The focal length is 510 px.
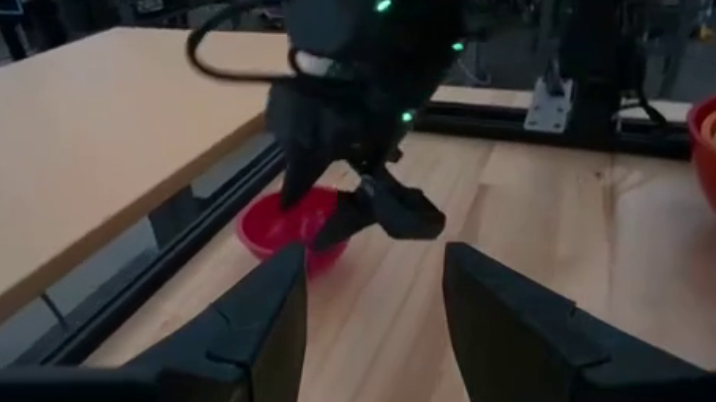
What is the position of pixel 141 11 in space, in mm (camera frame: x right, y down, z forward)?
(-1469, -1282, 3341)

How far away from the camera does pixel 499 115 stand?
0.729m

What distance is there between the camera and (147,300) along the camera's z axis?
48.5cm

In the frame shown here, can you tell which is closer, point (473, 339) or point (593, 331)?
point (593, 331)

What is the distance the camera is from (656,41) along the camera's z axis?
2.816 m

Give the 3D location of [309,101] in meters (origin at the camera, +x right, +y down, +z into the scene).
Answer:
(-0.030, -0.062, 0.317)

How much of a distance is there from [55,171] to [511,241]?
562 mm

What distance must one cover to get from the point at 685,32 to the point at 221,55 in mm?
2404

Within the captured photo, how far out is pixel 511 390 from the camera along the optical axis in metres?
0.078

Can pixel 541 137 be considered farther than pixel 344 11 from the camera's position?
Yes

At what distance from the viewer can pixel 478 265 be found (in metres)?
0.094

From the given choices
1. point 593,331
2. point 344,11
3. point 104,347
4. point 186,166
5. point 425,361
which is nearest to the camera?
point 593,331

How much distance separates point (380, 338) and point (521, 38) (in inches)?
134.54

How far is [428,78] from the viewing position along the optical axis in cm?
33.7

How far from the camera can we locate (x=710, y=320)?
0.414 m

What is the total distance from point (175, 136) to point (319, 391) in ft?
1.480

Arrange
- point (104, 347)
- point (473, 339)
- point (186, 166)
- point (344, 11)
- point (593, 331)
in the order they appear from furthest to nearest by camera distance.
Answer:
1. point (186, 166)
2. point (104, 347)
3. point (344, 11)
4. point (473, 339)
5. point (593, 331)

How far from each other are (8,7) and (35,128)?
3.089 m

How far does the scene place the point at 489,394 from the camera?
0.086m

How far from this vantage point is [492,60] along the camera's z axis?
10.214 feet

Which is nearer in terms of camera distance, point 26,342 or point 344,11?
point 344,11

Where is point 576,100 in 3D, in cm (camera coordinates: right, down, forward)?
(27.3, -12.7, 64.0)

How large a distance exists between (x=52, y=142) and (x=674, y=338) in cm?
77.5
